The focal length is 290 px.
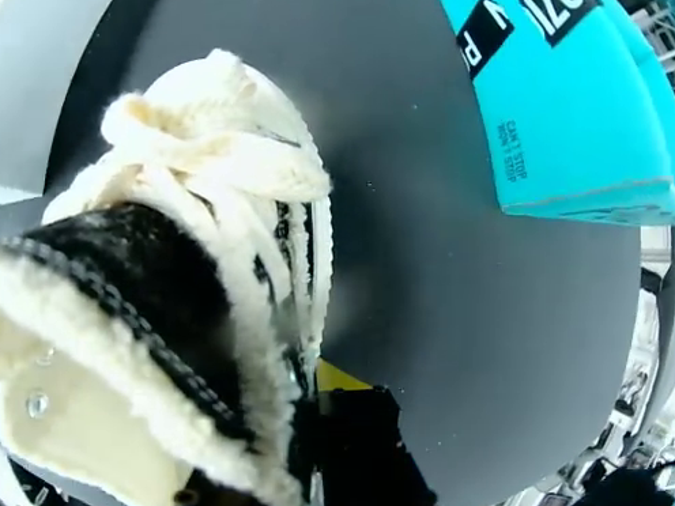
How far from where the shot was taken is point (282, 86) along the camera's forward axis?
0.185 m

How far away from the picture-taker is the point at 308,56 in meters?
0.188

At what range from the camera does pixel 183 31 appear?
17.1 cm

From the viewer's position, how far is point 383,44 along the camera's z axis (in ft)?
0.649

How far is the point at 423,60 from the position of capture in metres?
0.203

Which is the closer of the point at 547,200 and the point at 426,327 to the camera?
the point at 547,200

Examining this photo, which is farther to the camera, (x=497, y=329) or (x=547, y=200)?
(x=497, y=329)

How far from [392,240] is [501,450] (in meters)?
0.264

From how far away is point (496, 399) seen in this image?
21.1cm

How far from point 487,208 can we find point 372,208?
10.0 centimetres

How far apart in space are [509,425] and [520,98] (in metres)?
0.296

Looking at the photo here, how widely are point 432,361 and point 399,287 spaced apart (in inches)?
2.56

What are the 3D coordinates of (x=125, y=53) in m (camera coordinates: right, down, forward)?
(-0.189, -0.191, 0.161)

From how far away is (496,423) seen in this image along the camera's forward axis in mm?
213

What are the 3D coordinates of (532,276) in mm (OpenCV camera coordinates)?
(179, 20, 216)

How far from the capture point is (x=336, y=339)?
0.619 ft
